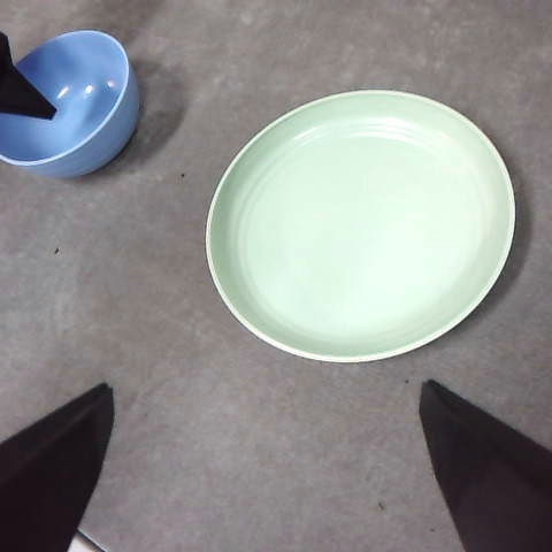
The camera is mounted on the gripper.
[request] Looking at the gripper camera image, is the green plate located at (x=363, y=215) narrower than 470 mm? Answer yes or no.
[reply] Yes.
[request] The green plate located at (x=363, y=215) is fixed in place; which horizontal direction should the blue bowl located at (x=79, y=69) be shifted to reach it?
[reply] Right.
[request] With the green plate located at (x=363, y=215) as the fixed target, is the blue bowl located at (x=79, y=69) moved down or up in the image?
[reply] Down.
